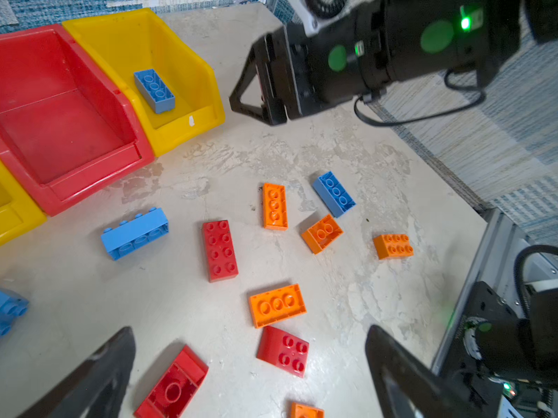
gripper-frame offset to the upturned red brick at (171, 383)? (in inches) 2.8 in to the left, 5.4 in down, 2.1 in forward
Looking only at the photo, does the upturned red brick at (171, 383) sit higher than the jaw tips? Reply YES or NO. NO
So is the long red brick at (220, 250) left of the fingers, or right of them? Left
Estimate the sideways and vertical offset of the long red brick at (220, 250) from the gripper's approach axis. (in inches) 1.4 in to the left, 3.2 in down
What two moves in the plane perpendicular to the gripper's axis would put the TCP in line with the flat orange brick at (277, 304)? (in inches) 1.2 in to the right, 5.3 in down
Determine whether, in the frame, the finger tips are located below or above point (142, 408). Above
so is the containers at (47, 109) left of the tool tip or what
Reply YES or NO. YES
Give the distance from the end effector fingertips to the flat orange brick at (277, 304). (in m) 0.189 m
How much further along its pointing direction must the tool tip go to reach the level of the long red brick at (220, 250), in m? 0.156 m
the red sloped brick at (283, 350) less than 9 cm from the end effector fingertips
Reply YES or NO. NO
